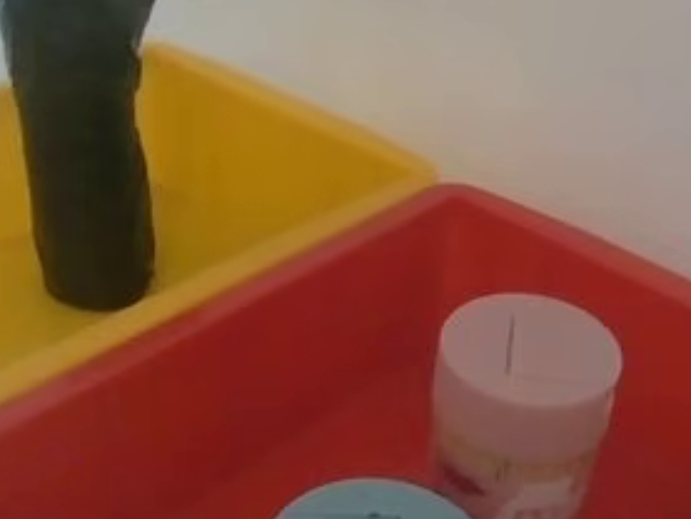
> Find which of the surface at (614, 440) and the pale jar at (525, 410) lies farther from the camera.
surface at (614, 440)
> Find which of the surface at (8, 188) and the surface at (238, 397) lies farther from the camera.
surface at (8, 188)
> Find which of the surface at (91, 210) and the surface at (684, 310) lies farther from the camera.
surface at (91, 210)
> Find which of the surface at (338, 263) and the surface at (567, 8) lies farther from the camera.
surface at (567, 8)
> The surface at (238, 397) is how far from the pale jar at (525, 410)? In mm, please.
106
